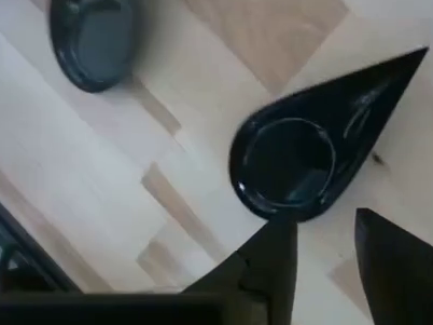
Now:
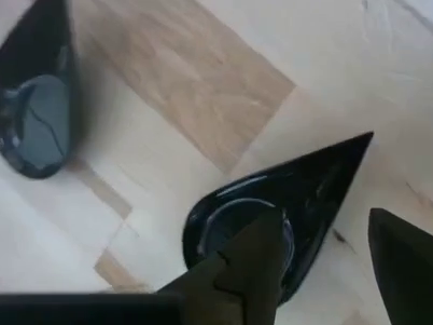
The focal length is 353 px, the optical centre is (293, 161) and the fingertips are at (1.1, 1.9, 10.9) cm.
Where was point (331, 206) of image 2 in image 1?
[374, 129]
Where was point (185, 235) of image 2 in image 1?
[234, 149]
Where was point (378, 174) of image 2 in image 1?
[422, 98]
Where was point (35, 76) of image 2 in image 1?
out of view
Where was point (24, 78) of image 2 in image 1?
out of view
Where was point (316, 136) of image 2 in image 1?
[366, 57]
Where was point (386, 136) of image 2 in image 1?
out of view
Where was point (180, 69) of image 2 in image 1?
out of view
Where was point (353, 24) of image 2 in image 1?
out of view
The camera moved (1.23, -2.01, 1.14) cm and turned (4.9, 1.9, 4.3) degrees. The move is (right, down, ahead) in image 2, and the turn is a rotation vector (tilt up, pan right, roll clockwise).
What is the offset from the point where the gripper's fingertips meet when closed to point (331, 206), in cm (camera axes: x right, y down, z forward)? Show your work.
In image 1: (374, 129)
Lens distortion: small
Without the rotation = (374, 129) rotated by (-4.9, -1.9, -4.3) degrees = (360, 154)
Disparity in y = 154 − 206 = -52 px
Pixels from centre = 154 − 161 = -7 px
Depth = (focal length × move down − pixels from centre × move ahead) ÷ disparity = (353 × (-2.01) − (-7) × 1.14) ÷ (-52) = (-709.53 − (-7.98)) ÷ (-52) = -701.55 ÷ (-52) = 13.5 cm
Right of the camera = (x − centre x) × depth ÷ focal length = (331 − 293) × 13.5 ÷ 353 = 1.5 cm
Down from the camera = (y − centre y) × depth ÷ focal length = (206 − 161) × 13.5 ÷ 353 = 1.7 cm
From the fingertips = (right, down, depth) − fingertips = (1.5, 1.7, 13.5) − (1.1, 1.9, 10.9) = (0.4, -0.2, 2.6) cm
Between the fingers? no
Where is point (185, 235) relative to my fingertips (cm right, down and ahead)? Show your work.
In image 1: (234, 149)
Lens distortion: small
Without the rotation = (234, 149) rotated by (-4.9, -1.9, -4.3) degrees = (222, 184)
Disparity in y = 184 − 235 = -51 px
Pixels from centre = 184 − 161 = 23 px
Depth = (focal length × move down − pixels from centre × move ahead) ÷ disparity = (353 × (-2.01) − 23 × 1.14) ÷ (-51) = (-709.53 − 26.22) ÷ (-51) = -735.75 ÷ (-51) = 14.4 cm
Right of the camera = (x − centre x) × depth ÷ focal length = (185 − 293) × 14.4 ÷ 353 = -4.4 cm
Down from the camera = (y − centre y) × depth ÷ focal length = (235 − 161) × 14.4 ÷ 353 = 3.0 cm
From the fingertips = (right, down, depth) − fingertips = (-4.4, 3.0, 14.4) − (1.1, 1.9, 10.9) = (-5.5, 1.1, 3.5) cm
Between the fingers? no
